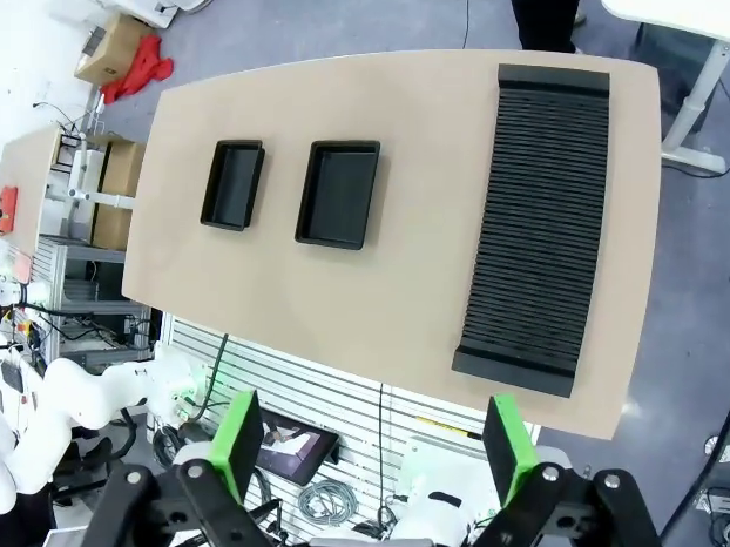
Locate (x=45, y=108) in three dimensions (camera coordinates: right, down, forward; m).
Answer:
(-2.587, -1.358, 2.484)

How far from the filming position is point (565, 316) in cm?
54.7

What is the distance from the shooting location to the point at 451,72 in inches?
26.25

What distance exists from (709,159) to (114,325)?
3.06m

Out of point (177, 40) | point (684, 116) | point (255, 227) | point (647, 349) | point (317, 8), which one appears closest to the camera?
point (255, 227)

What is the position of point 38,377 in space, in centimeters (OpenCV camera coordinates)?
(-160.0, 49.3, 155.1)

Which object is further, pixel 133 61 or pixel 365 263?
pixel 133 61

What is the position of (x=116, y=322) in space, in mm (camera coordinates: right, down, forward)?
(-1500, 285, 2210)

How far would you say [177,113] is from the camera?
3.234 feet

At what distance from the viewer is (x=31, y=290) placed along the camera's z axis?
153.5 centimetres

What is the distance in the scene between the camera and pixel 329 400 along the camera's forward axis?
2.920ft

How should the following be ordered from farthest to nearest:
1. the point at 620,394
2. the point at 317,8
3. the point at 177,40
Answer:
the point at 177,40 > the point at 317,8 > the point at 620,394

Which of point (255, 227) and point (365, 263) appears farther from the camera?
point (255, 227)

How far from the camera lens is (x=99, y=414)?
2.448ft

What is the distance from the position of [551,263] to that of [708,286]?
1.12m

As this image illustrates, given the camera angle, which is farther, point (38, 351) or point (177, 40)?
point (177, 40)

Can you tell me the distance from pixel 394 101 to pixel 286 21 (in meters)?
1.71

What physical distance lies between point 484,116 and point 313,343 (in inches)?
19.56

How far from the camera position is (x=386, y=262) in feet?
2.30

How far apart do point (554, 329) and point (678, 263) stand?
106.7 cm

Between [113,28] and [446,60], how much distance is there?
9.451 ft

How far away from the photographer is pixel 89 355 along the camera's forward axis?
5.989 feet

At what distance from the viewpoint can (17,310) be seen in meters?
1.70
